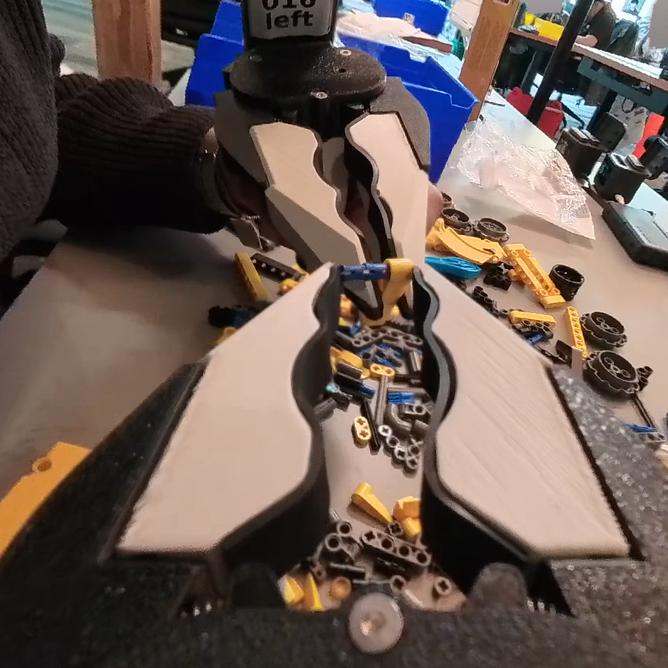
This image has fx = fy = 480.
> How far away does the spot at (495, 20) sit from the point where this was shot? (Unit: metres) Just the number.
0.771
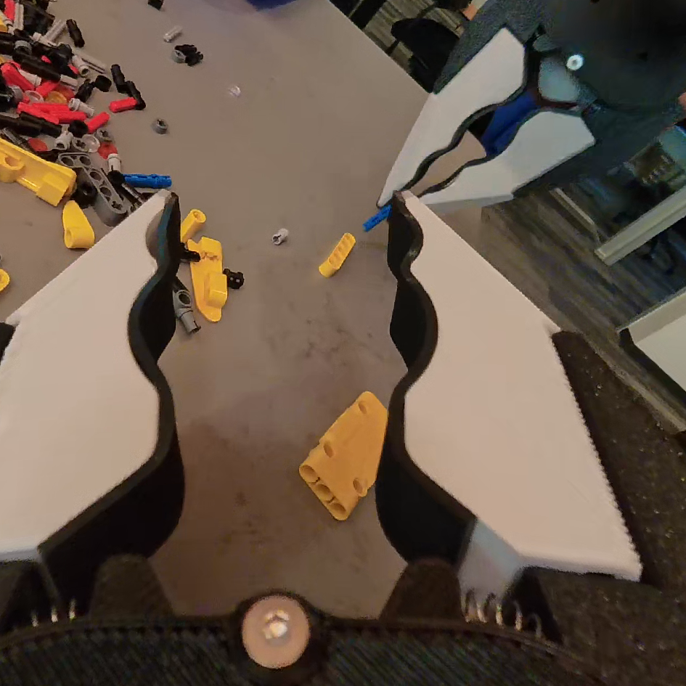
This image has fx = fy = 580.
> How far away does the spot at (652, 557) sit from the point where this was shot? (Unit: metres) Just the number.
0.070
